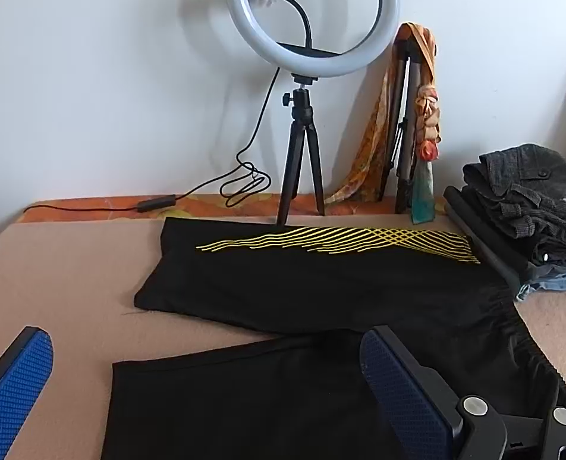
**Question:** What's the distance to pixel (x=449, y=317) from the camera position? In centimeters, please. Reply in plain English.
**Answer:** It's 40.2 cm away.

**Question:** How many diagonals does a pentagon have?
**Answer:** A pentagon has five diagonals.

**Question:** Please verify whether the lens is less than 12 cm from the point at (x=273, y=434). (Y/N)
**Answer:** N

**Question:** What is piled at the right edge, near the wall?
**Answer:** It is a stack of folded dark clothes, some of which look like denim.

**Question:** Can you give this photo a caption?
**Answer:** Black trousers laid out by a gripper

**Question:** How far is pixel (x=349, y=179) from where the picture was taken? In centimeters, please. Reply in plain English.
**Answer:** The depth is 67.4 cm.

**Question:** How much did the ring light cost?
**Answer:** Can't tell from the photo.

